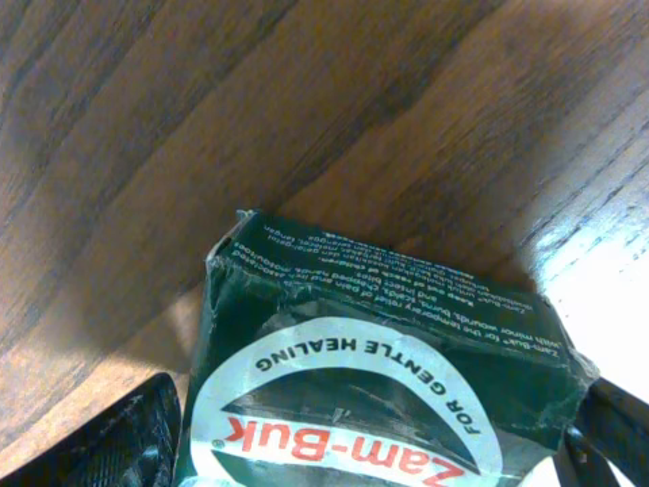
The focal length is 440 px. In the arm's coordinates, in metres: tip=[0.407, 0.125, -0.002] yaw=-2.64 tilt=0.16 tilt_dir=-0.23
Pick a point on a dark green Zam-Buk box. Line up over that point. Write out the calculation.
Dark green Zam-Buk box: pixel (392, 372)
Going straight down, the gripper lands at: (343, 402)
Error right in the image ≈ 0.010 m
Error up in the image ≈ 0.020 m
Image right, in the arm's axes = (cos(yaw), sin(yaw)) = (cos(-2.64), sin(-2.64)) = (-0.877, -0.481)
Image up, in the arm's axes = (-sin(yaw), cos(yaw)) = (0.481, -0.877)
Move = error right * image right + error up * image up = 0.010 * (-0.877, -0.481) + 0.020 * (0.481, -0.877) = (0.001, -0.022) m
Goal = tip + move = (0.407, 0.125) + (0.001, -0.022) = (0.408, 0.103) m
Distance to move = sqrt(0.001^2 + (-0.022)^2) = 0.022 m
Lined up to begin with (within 0.02 m)? 0.022 >= 0.02, so no
